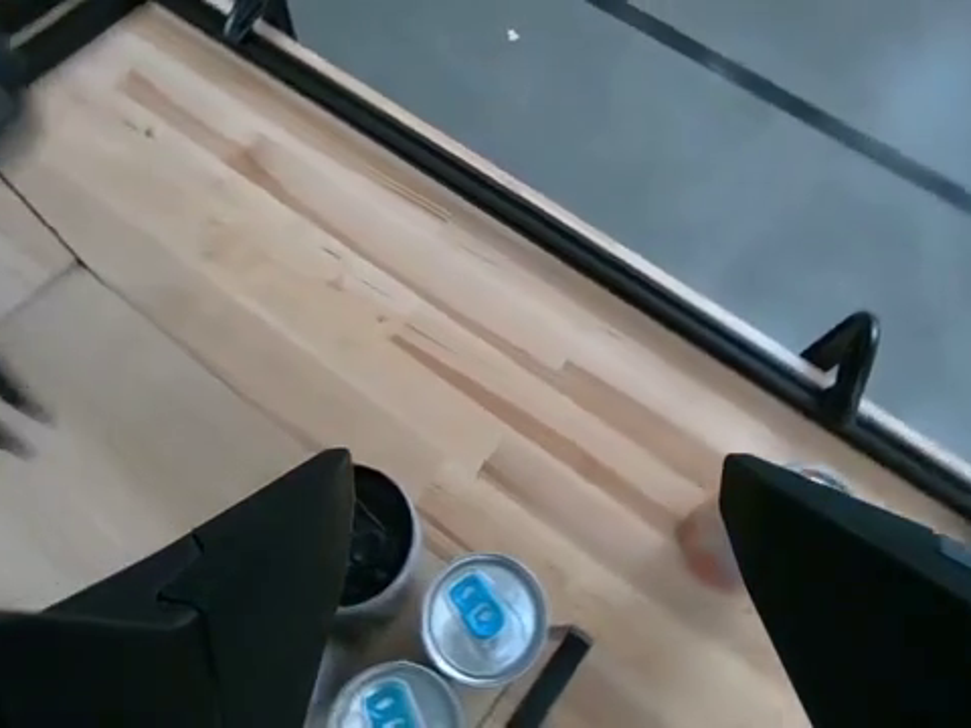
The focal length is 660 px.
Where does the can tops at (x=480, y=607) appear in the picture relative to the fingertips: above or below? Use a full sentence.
The can tops at (x=480, y=607) appears below the fingertips in the picture.
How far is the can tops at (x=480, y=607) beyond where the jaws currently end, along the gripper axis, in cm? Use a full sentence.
Looking down the gripper's axis, the fingertips are behind the can tops at (x=480, y=607) by 11.7 cm.
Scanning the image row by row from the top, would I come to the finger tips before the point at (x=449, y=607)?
Yes.
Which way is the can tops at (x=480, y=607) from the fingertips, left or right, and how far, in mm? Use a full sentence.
The TCP must translate sideways to align with the can tops at (x=480, y=607), by 15 mm to the left.
